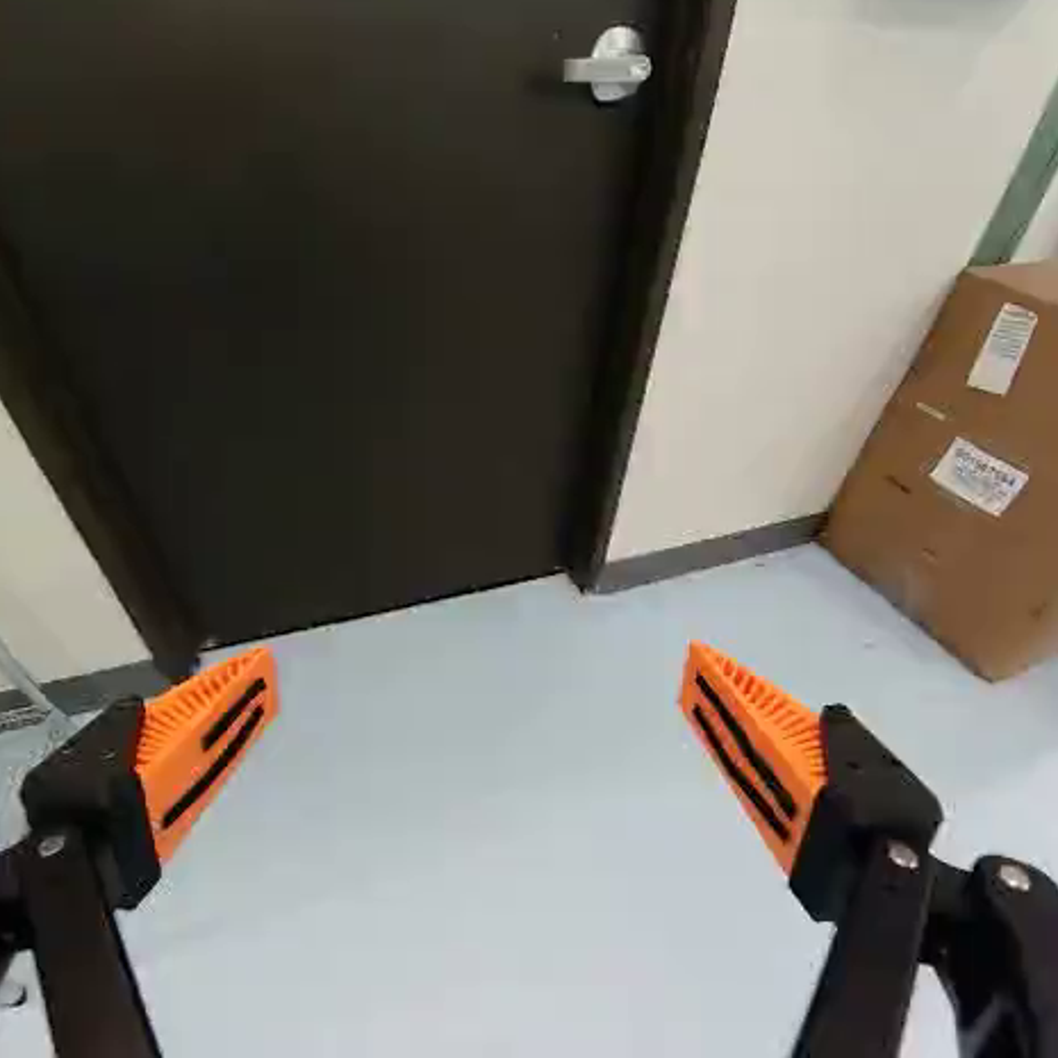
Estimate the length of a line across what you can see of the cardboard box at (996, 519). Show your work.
Real span: about 84.3 cm
Edge pixels: (996, 267), (996, 679)
Span in pixels = 679 - 267 = 412 px
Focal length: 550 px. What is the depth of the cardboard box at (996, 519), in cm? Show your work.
Distance from the camera = focal length * real span / span in pixels = 550 * 84.3 / 412 = 112.5 cm
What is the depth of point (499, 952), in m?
0.80
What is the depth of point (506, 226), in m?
0.84
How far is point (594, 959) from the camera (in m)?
0.79
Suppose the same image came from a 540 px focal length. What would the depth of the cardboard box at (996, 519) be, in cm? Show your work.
Distance from the camera = focal length * real span / span in pixels = 540 * 84.3 / 412 = 110.5 cm
